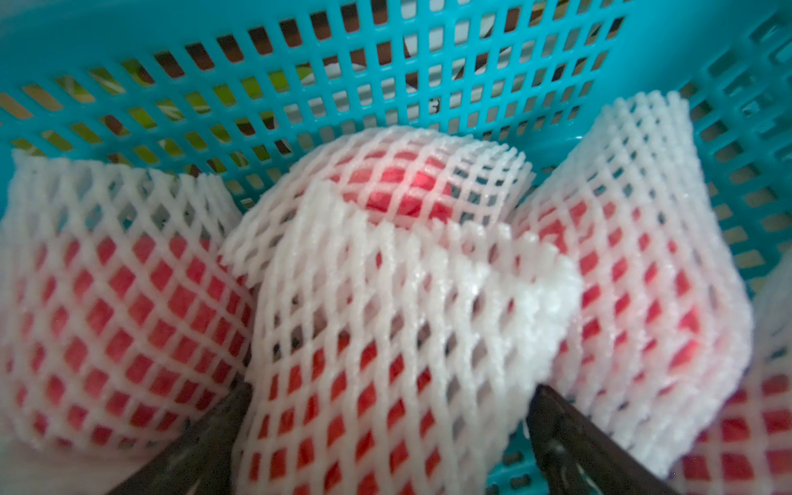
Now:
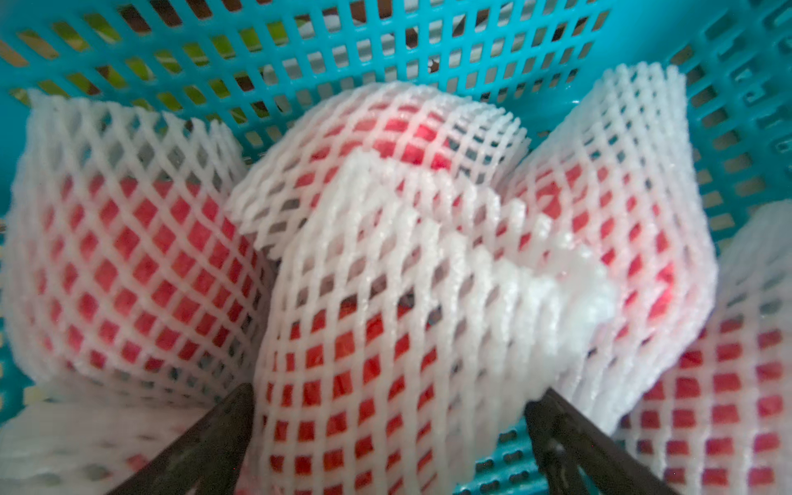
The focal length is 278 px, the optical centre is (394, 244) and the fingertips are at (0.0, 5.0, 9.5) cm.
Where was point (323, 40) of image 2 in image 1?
[323, 86]
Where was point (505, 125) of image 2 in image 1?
[509, 161]
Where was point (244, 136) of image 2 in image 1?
[245, 179]
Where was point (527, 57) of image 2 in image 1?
[528, 97]
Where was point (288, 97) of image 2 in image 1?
[289, 141]
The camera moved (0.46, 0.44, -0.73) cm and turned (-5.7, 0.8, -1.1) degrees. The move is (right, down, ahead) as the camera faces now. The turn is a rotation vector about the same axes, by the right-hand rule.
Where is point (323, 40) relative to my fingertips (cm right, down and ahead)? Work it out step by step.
Same point in image 1: (323, 86)
Lens distortion: small
With the camera's turn undone = (323, 86) rotated by (5.7, -0.8, 1.1) degrees = (318, 45)
Parallax in x = 318 - 323 = -5 px, too small to triangulate
Depth by eye ≈ 10.6 cm
Right of the camera ≈ -2.7 cm
Down from the camera ≈ -7.3 cm
From the fingertips = (right, down, depth) - fingertips = (-2.7, -7.3, 10.6) - (0.0, 5.0, 9.5) = (-2.7, -12.3, 1.1) cm
Between the fingers? no
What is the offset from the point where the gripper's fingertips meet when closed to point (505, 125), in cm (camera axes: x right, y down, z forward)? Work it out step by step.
Same point in image 1: (509, 161)
Lens distortion: small
With the camera's turn undone = (509, 161) rotated by (5.7, -0.8, 1.1) degrees = (510, 133)
Parallax in y = 133 - 125 = 8 px, too small to triangulate
Depth by eye ≈ 12.6 cm
Right of the camera ≈ 5.0 cm
Down from the camera ≈ -5.1 cm
From the fingertips = (right, down, depth) - fingertips = (5.0, -5.1, 12.6) - (0.0, 5.0, 9.5) = (5.0, -10.1, 3.1) cm
Between the fingers? no
